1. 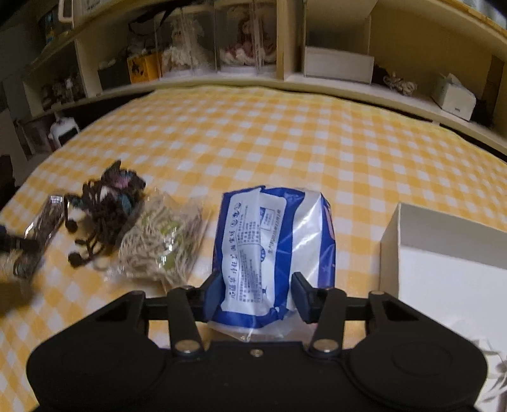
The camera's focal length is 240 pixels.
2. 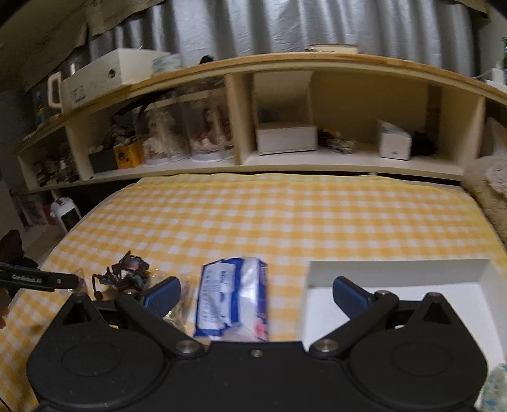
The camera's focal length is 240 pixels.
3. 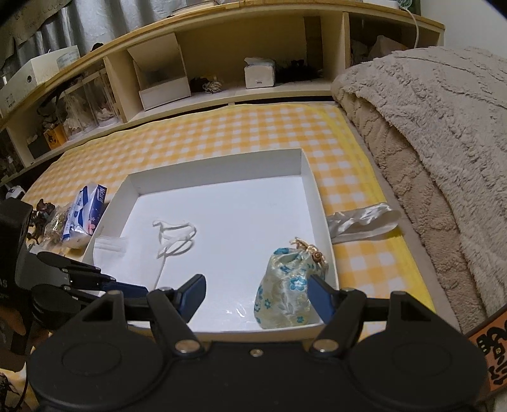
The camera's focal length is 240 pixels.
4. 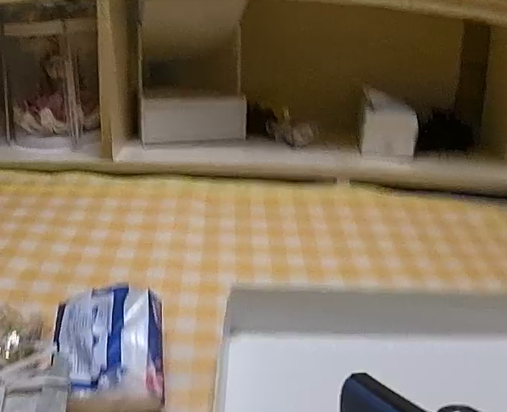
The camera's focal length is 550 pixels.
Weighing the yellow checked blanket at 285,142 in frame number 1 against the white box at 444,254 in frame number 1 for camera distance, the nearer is the white box.
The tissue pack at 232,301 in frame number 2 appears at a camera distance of 27.1 cm.
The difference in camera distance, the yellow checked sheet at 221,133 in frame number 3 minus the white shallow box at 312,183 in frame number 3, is 20.5 cm.
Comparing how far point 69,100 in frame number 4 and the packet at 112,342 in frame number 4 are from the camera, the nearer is the packet at 112,342 in frame number 4.
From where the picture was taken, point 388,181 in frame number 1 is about 25.8 cm away.
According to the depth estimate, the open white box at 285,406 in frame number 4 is 41.3 cm from the camera.
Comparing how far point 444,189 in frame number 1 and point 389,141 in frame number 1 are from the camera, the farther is point 389,141 in frame number 1.
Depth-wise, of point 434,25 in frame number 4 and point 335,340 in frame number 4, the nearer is point 335,340 in frame number 4.
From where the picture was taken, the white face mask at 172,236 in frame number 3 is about 31.8 cm away.
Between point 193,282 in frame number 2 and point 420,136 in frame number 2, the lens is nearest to point 193,282 in frame number 2.
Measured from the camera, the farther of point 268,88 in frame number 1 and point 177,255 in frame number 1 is point 268,88 in frame number 1.
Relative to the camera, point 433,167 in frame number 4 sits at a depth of 86.6 cm.
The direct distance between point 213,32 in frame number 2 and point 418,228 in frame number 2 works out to 91.3 cm.
